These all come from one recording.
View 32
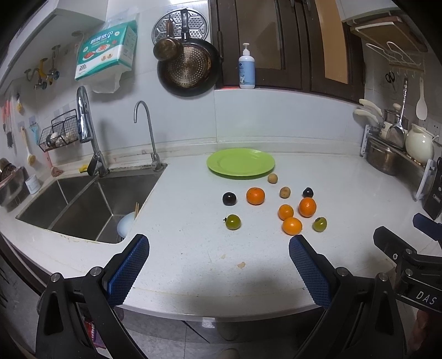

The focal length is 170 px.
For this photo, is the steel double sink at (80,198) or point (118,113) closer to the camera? The steel double sink at (80,198).
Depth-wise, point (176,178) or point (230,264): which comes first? Point (230,264).
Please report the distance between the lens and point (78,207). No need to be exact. 47 cm.
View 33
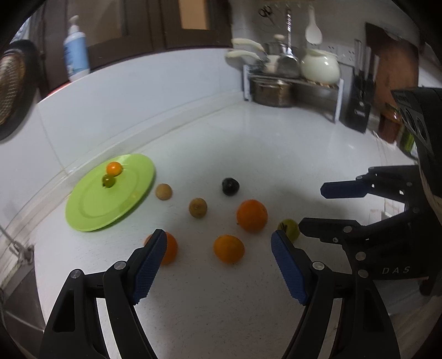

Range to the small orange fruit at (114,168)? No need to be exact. 31 cm.
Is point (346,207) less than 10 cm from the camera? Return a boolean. False
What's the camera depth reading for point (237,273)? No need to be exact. 17 cm.
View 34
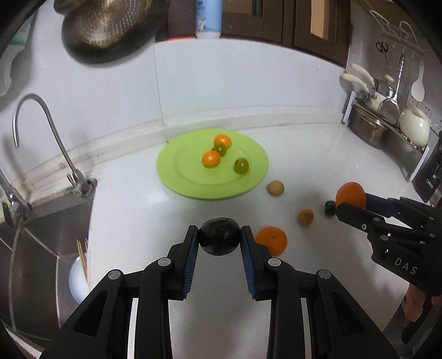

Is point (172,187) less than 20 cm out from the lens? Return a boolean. False
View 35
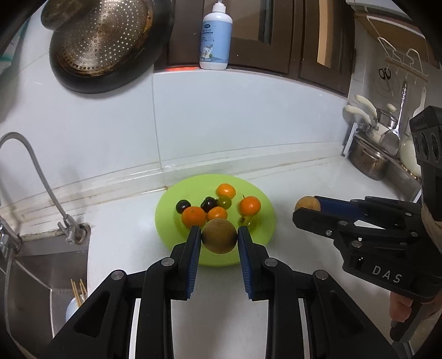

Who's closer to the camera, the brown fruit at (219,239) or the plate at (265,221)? The brown fruit.
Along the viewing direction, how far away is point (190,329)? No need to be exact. 16 cm.
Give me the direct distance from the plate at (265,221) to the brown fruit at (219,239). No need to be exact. 20 cm.
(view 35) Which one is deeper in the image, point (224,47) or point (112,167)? Point (112,167).
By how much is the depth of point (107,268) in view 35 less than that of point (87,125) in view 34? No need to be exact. 8 cm.
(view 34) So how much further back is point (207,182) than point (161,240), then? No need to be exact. 7 cm.
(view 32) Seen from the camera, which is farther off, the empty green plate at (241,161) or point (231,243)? The empty green plate at (241,161).
